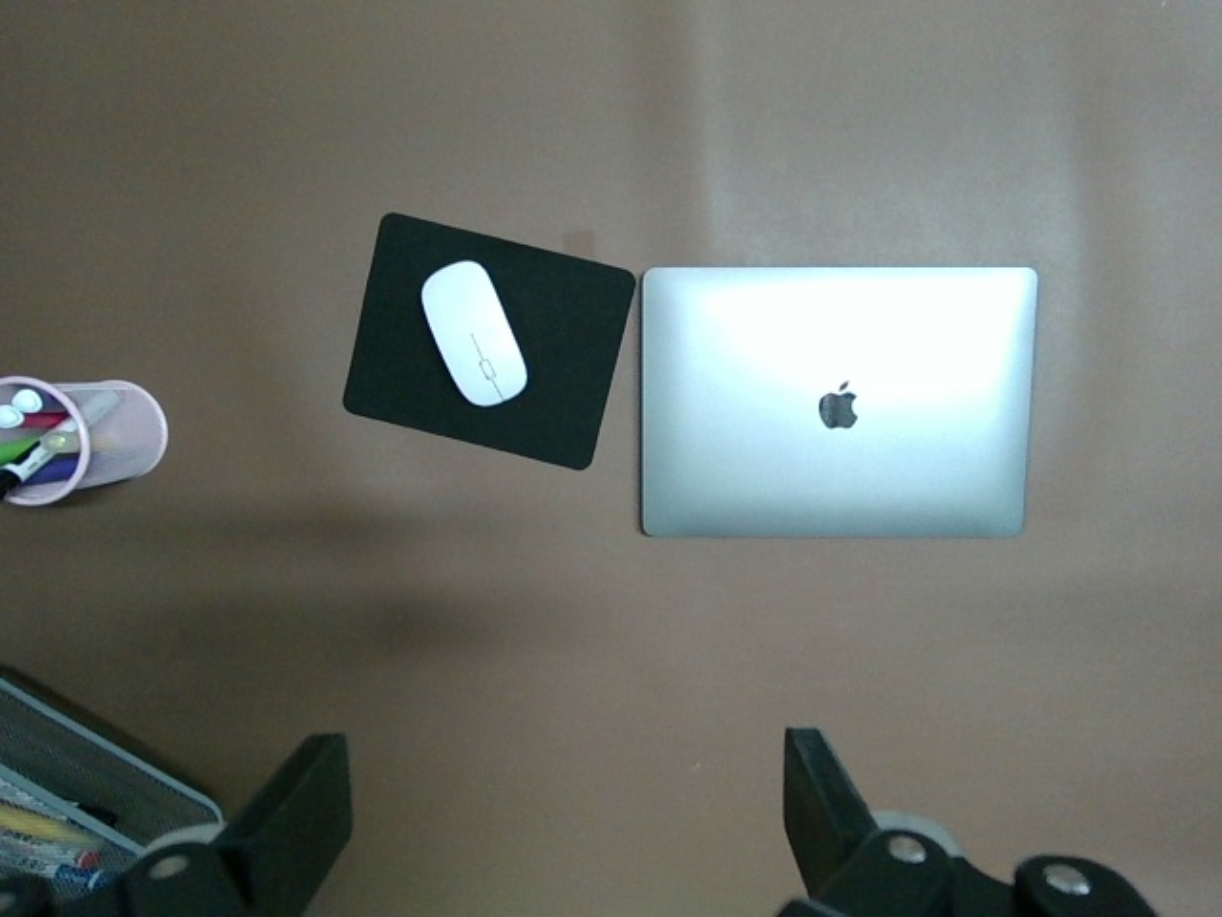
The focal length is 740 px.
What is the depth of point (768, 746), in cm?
62.1
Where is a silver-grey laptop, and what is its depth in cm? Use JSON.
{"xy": [837, 402], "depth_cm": 57.6}
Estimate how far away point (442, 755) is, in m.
0.63
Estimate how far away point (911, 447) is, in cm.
57.9
